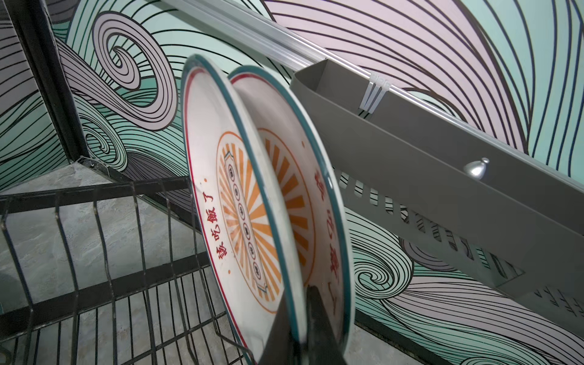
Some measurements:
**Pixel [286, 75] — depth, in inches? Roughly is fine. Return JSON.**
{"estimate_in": 11}

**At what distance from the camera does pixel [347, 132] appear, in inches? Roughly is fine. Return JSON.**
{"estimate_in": 5}

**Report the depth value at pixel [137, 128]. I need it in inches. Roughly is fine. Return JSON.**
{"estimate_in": 16}

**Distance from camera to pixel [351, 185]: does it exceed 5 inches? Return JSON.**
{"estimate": true}

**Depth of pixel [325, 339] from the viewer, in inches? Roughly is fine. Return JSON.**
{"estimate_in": 3}

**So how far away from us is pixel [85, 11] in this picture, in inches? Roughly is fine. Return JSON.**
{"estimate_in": 13}

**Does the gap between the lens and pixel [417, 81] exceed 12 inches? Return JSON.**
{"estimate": false}

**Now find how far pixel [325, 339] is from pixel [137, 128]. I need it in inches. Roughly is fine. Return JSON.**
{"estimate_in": 20}

